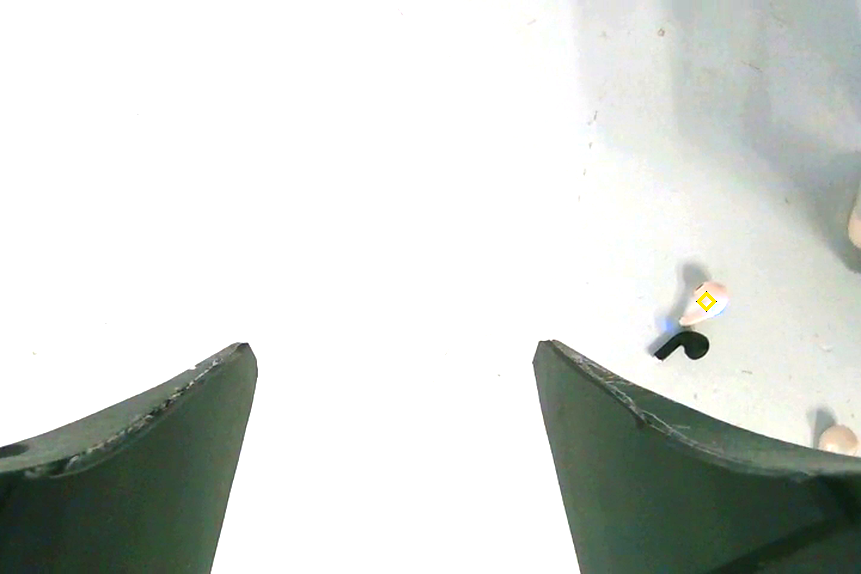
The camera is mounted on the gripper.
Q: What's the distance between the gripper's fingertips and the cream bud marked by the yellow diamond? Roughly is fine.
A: approx. 0.24 metres
